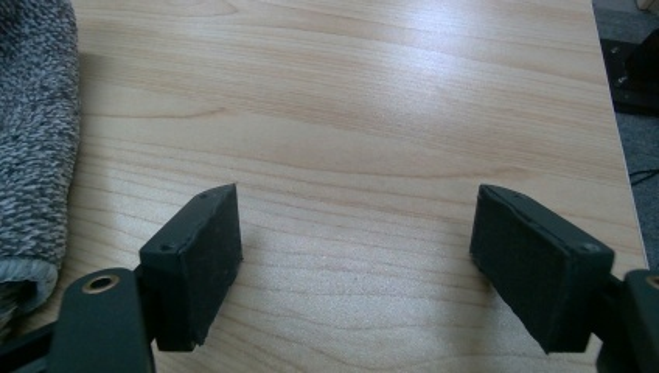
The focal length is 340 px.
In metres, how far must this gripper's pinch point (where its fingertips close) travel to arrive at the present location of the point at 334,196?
0.007

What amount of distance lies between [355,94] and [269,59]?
0.042 metres

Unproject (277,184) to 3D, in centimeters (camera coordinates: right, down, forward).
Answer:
(-1.8, -0.1, 11.6)

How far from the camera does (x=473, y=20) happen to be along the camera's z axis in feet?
0.526

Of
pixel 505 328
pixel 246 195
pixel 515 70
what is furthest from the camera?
pixel 515 70

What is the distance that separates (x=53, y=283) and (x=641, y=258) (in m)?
0.175

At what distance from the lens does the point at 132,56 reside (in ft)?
0.488

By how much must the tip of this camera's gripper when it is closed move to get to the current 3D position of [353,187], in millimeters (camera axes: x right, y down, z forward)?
(0, -6, 3)

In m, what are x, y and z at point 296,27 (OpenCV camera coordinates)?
(-0.015, -0.075, 0.158)

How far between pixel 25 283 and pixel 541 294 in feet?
0.421

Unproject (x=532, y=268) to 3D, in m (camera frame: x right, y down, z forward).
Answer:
(0.041, 0.017, 0.068)

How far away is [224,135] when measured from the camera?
0.127 m

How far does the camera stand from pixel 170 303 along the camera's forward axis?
0.062 meters

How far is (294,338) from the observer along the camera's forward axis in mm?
92

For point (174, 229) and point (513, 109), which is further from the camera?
point (513, 109)

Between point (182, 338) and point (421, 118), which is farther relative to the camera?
point (421, 118)

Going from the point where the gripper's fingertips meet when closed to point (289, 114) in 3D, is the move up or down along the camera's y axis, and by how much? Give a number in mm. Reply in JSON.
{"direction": "up", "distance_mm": 35}

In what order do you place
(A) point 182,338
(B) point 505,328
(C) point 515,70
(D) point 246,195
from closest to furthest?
1. (A) point 182,338
2. (B) point 505,328
3. (D) point 246,195
4. (C) point 515,70

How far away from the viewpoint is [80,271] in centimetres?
10.1

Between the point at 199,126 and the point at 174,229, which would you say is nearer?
the point at 174,229

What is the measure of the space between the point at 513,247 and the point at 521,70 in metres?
0.103

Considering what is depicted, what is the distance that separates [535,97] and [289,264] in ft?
0.386

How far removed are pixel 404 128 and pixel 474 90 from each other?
3.7cm

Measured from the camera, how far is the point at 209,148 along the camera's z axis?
0.124 m

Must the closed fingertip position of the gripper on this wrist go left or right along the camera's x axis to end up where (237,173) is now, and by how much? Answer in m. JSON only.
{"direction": "left", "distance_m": 0.041}

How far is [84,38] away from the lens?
6.11 inches

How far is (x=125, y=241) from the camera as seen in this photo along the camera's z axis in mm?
106
